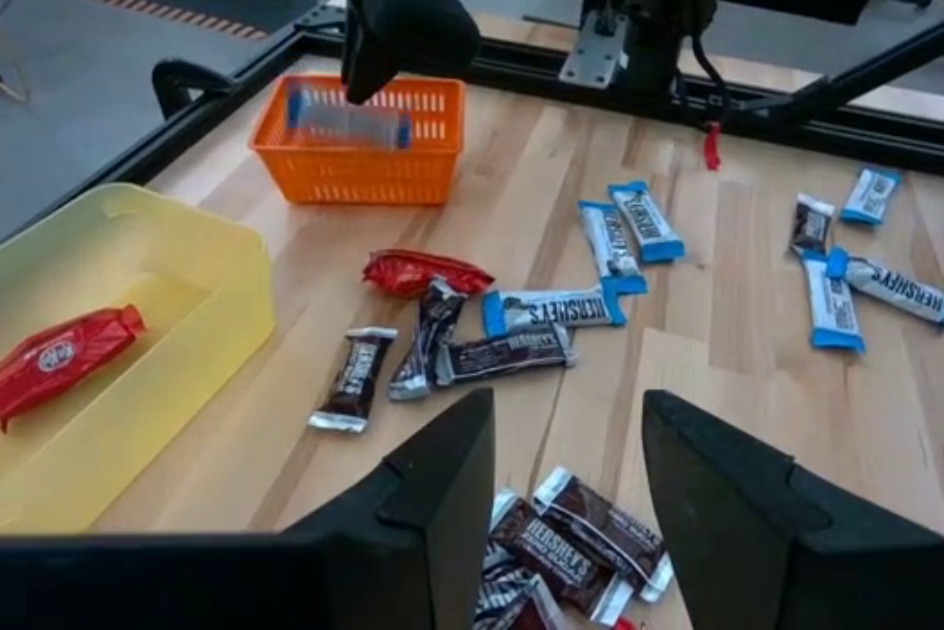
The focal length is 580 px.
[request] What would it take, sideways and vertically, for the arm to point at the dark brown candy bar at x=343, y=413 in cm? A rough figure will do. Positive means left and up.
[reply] +11, -11
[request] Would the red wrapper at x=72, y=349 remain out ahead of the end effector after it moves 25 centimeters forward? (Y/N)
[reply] N
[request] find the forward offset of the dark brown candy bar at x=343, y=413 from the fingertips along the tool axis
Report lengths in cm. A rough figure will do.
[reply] 19
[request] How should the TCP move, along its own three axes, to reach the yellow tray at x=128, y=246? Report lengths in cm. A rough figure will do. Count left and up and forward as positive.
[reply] +26, -3, +27
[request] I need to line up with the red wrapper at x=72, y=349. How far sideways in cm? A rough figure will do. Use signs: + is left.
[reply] +26
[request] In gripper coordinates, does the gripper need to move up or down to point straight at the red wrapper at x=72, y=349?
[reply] down
